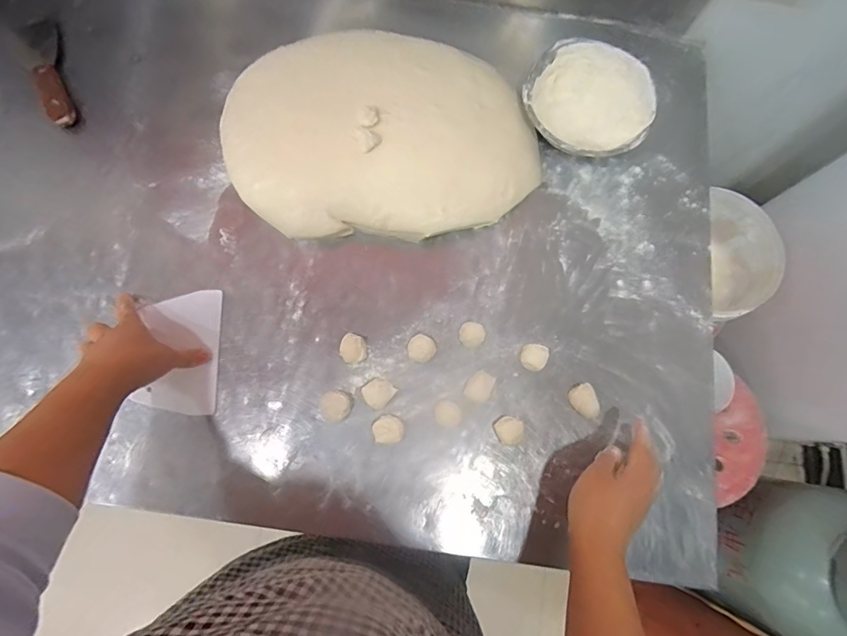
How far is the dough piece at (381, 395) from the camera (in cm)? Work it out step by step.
Edges: (388, 380), (367, 404)
Actual span ≈ 3.8 cm
Span in the image = √((388 - 367)² + (404 - 380)²) = 32 px
Focal length ≈ 430 px
Distance from the camera = focal length × actual span / span in the image = 430 × 3.8 / 32 = 51.1 cm
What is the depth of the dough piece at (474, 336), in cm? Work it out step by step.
Edges: (458, 334), (486, 334)
Actual span ≈ 3.4 cm
Span in the image = 486 - 458 = 28 px
Distance from the camera = focal length × actual span / span in the image = 430 × 3.4 / 28 = 52.2 cm
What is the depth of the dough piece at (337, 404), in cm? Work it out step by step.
Edges: (318, 405), (352, 405)
Actual span ≈ 4.0 cm
Span in the image = 352 - 318 = 34 px
Distance from the camera = focal length × actual span / span in the image = 430 × 4.0 / 34 = 50.6 cm
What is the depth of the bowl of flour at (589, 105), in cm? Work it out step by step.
Edges: (521, 97), (657, 97)
Actual span ≈ 18.9 cm
Span in the image = 657 - 521 = 136 px
Distance from the camera = focal length × actual span / span in the image = 430 × 18.9 / 136 = 59.8 cm
